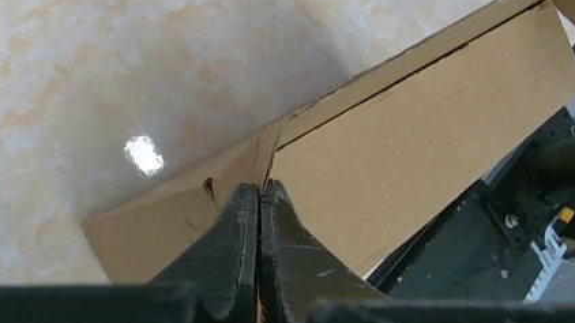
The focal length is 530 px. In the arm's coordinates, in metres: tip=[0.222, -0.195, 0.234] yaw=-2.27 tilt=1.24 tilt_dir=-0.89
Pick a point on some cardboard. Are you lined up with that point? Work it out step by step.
Cardboard: pixel (374, 158)
Going straight down, the gripper lands at: (100, 252)
Offset right in the picture ≈ 0.072 m
Offset up in the picture ≈ 0.028 m
Picture right, in the arm's axes = (cos(yaw), sin(yaw)) = (cos(-2.27), sin(-2.27)) = (-0.644, -0.765)
Picture up, in the arm's axes = (-sin(yaw), cos(yaw)) = (0.765, -0.644)
Move = offset right · picture right + offset up · picture up = 0.072 · (-0.644, -0.765) + 0.028 · (0.765, -0.644) = (-0.025, -0.073) m
Target = tip + move = (0.222, -0.195) + (-0.025, -0.073) = (0.197, -0.268) m
Length of the move = √((-0.025)² + (-0.073)²) = 0.077 m
Lined up (within 0.02 m)? 0.077 ≥ 0.02, so no
